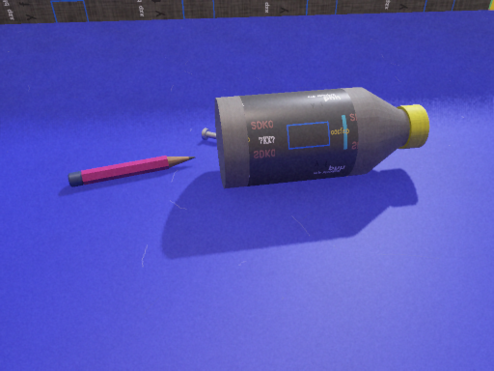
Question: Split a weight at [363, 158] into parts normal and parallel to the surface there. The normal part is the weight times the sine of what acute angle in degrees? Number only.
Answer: 7

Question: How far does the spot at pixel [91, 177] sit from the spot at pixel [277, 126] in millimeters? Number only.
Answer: 133

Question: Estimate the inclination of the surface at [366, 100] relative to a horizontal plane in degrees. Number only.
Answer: 21

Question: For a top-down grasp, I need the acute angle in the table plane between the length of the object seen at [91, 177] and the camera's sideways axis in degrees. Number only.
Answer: 19

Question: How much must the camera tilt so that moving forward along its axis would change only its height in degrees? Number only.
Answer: 54

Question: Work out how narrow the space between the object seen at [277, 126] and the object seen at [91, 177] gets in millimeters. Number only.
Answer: 17

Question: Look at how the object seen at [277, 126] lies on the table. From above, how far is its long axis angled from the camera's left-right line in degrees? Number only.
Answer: 9

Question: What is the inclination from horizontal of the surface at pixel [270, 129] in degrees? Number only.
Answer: 50

